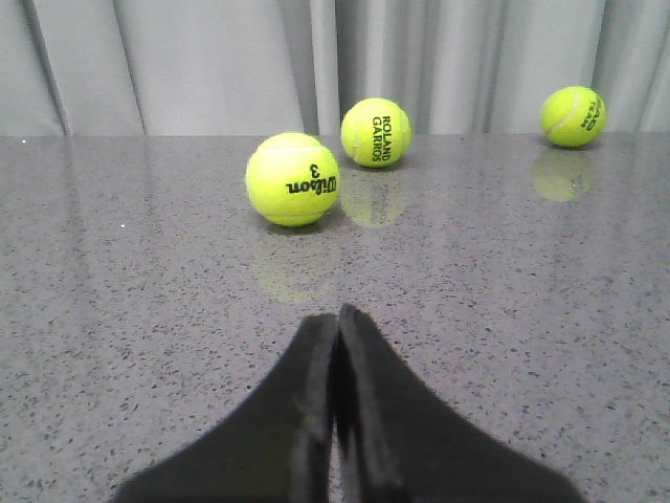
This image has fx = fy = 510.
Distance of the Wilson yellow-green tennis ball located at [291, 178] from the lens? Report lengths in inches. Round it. Approx. 14 inches
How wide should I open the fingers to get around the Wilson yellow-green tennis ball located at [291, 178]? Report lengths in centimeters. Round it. Approx. 7 centimeters
